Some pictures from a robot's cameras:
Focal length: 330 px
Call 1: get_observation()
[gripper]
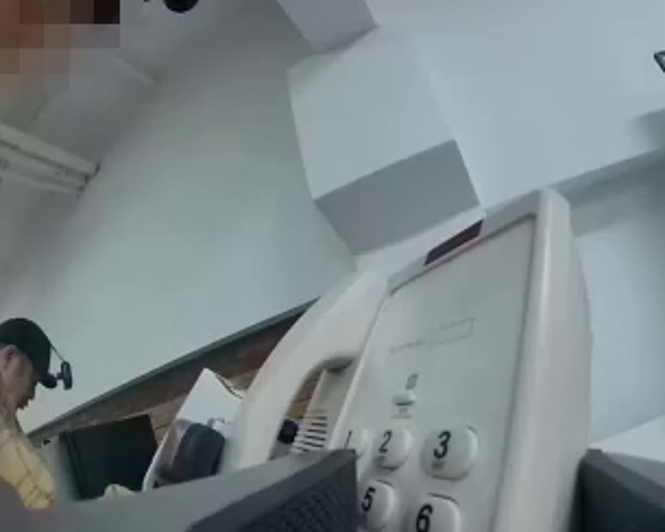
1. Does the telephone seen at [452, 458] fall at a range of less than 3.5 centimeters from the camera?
no
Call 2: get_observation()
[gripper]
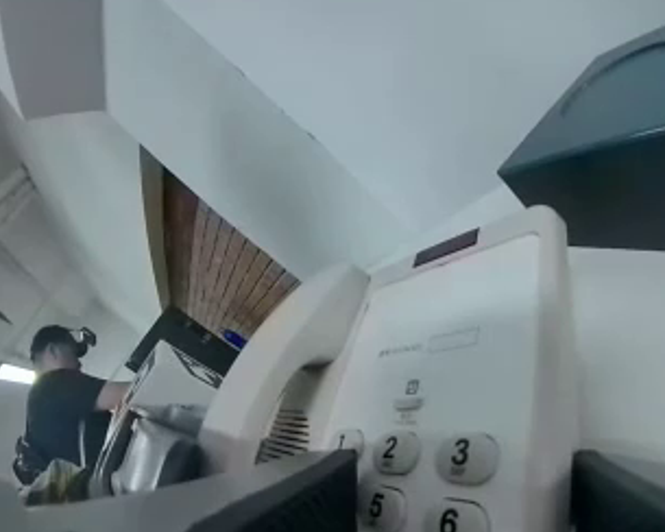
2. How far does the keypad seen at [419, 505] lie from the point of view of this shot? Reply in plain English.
It's roughly 7.5 centimeters from the lens.
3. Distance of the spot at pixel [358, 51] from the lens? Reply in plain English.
Its depth is about 34.1 centimeters.
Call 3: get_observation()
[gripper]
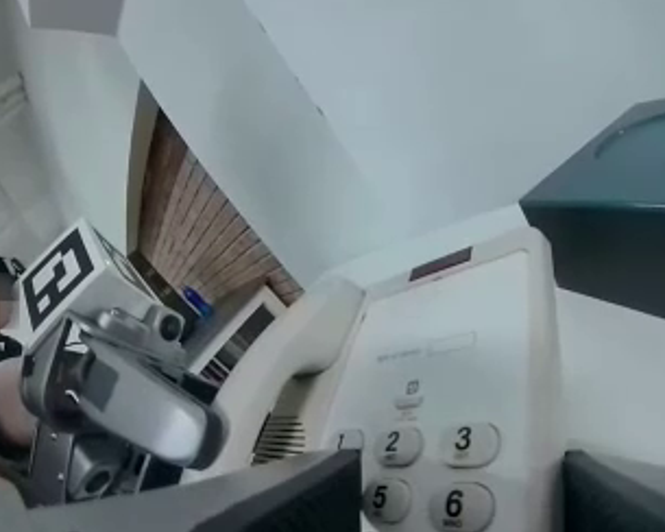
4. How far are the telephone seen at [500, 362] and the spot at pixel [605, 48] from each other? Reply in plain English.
Best guess: 29.0 centimeters.
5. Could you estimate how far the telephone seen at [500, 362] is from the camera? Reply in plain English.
I'd say 8.5 centimeters.
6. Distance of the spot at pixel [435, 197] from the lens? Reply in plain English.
It's 40.1 centimeters away.
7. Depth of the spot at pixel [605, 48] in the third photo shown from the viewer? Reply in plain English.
Looks like 18.5 centimeters.
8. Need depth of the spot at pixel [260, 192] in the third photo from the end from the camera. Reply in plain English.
The camera is 126.6 centimeters from the spot at pixel [260, 192] in the third photo from the end.
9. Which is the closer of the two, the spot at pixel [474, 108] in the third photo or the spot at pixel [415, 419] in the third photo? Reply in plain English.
The spot at pixel [415, 419] in the third photo.
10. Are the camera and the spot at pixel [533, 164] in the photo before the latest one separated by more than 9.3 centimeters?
yes
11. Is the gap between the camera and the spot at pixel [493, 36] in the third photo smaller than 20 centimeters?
no
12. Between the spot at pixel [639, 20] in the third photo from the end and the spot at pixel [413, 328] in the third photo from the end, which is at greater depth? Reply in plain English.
The spot at pixel [639, 20] in the third photo from the end, I'd say.
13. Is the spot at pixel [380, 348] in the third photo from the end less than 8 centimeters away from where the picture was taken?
no
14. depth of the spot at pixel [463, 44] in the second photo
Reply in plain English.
Its depth is about 27.3 centimeters.
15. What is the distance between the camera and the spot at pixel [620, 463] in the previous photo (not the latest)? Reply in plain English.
Its depth is about 4.9 centimeters.
